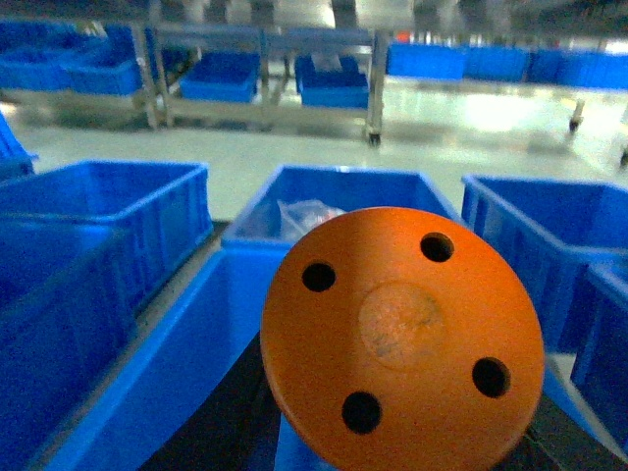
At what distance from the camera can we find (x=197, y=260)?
84.7 centimetres

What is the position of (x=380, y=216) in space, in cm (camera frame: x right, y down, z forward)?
(1.0, -0.5, 6.9)

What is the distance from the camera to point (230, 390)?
72mm

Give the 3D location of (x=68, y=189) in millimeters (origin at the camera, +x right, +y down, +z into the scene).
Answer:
(-587, -125, 915)

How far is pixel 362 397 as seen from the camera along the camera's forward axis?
0.207ft

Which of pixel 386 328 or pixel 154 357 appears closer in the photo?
pixel 386 328

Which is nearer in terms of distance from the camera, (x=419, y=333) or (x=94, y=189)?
(x=419, y=333)

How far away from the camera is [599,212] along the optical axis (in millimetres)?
915

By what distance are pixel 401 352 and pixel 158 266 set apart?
71.3cm

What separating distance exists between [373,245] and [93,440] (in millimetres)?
247

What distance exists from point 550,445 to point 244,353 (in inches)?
2.22

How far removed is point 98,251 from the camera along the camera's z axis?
0.480m

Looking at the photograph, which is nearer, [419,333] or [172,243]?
[419,333]

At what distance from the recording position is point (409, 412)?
0.061 m

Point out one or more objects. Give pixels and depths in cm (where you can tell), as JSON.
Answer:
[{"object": "round orange cap", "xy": [403, 339], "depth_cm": 6.3}, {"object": "clear plastic bag", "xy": [305, 213]}]

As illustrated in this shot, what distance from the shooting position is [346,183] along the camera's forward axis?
0.932m

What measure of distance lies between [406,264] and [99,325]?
527 millimetres

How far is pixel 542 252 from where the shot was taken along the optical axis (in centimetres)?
57.5
